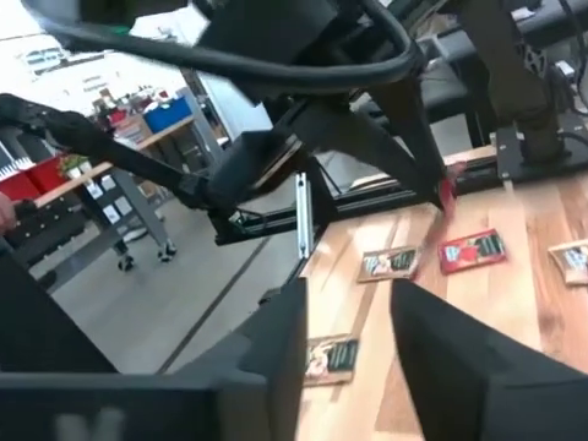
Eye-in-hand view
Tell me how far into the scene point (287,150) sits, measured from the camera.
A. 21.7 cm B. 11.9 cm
A.
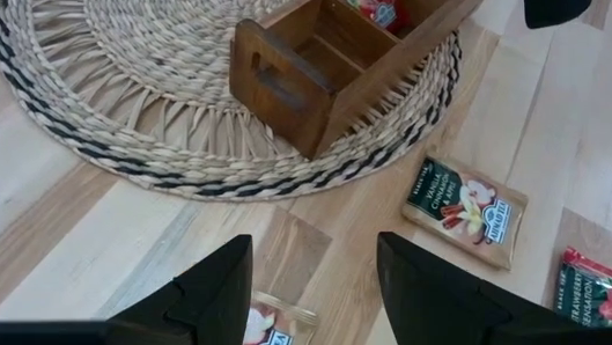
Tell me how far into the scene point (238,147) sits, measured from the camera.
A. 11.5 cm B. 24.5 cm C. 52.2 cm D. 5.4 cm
B.
